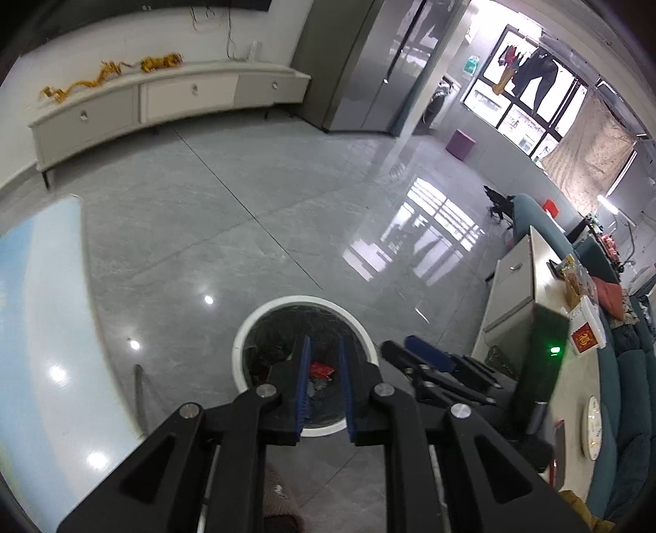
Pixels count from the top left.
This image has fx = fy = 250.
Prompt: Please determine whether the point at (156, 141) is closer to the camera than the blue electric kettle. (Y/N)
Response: I can't answer that: there isn't a blue electric kettle in the photo.

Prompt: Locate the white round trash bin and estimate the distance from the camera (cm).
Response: (246, 340), 38.4 centimeters

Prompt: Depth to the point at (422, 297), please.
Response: The picture puts the point at (422, 297) at a depth of 95.0 centimeters.

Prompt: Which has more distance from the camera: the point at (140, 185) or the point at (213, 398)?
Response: Comparing the point at (213, 398) with the point at (140, 185), the object at greater depth is the point at (140, 185).

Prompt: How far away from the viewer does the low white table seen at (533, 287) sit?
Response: The range from the camera to the low white table seen at (533, 287) is 59.1 centimeters.

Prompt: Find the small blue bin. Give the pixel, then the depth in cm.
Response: I can't spot any small blue bin.

